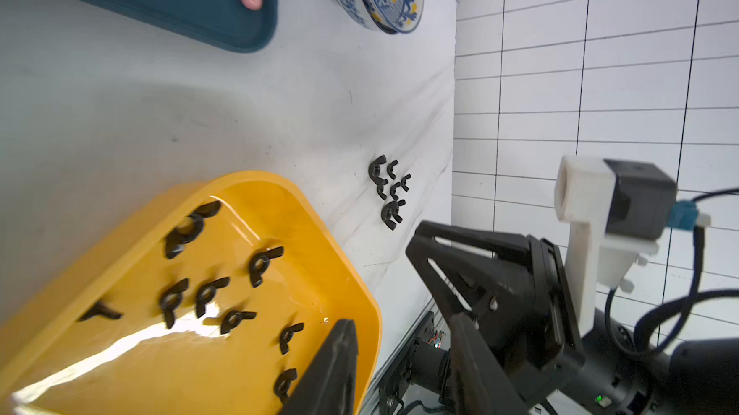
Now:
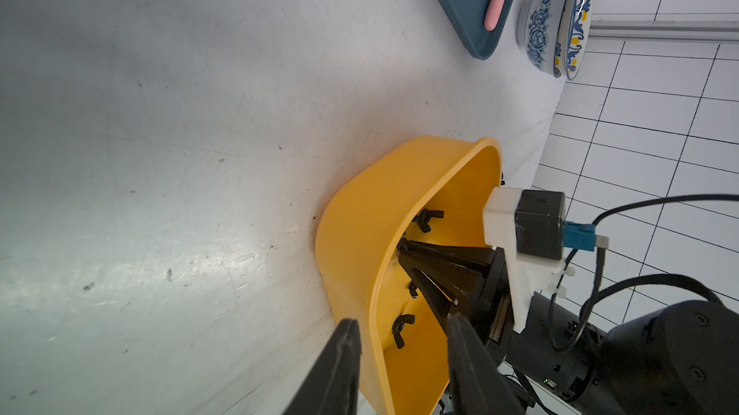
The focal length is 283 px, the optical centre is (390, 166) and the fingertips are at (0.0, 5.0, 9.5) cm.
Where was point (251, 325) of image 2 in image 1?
out of view
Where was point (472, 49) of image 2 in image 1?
[232, 42]
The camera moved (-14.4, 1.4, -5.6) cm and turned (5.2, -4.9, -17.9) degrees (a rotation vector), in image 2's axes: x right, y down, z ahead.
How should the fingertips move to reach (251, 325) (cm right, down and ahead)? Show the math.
In image 1: out of view, so can't triangulate
Depth by eye: about 16.7 cm
Right of the camera: about -8.3 cm
Down from the camera: about 8.8 cm
Offset = (right, down, depth) - fingertips = (-8.3, 8.8, 16.7) - (0.0, 5.0, 9.5) = (-8.3, 3.8, 7.2) cm
Between the fingers? no
